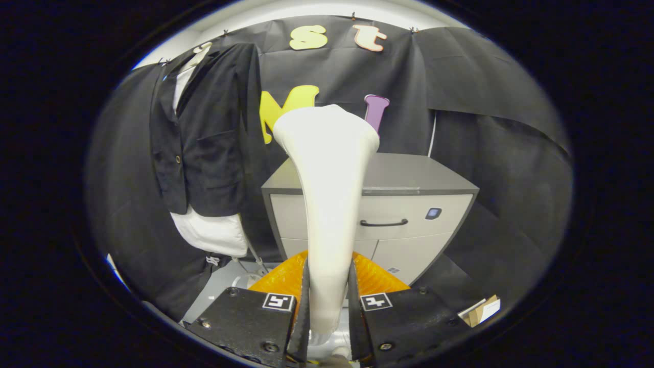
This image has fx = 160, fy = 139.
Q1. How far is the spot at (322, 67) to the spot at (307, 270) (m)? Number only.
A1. 0.861

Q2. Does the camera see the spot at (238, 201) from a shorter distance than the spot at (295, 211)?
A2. no

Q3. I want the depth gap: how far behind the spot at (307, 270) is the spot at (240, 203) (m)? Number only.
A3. 0.292

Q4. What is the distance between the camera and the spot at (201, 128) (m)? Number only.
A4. 0.284

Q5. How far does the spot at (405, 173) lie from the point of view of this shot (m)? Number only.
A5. 0.390

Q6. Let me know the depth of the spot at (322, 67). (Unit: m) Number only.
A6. 0.580

